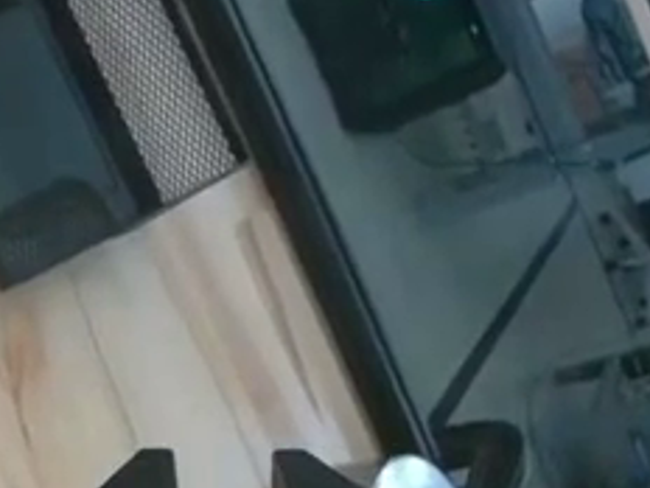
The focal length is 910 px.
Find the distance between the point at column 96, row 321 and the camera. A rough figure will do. 319 millimetres
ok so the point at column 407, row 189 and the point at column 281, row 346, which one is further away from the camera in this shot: the point at column 407, row 189
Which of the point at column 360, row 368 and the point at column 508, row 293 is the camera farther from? the point at column 508, row 293
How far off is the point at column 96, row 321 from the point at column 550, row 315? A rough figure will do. 3922 millimetres
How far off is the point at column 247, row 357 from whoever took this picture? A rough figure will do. 398 millimetres
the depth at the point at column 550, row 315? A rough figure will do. 4099 millimetres
